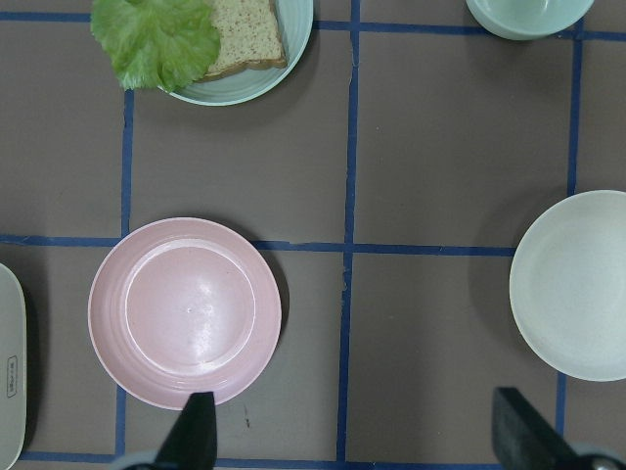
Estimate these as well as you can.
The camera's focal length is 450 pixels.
| closest to claw, the cream plate @ (577, 284) or the pink plate @ (185, 311) | pink plate |
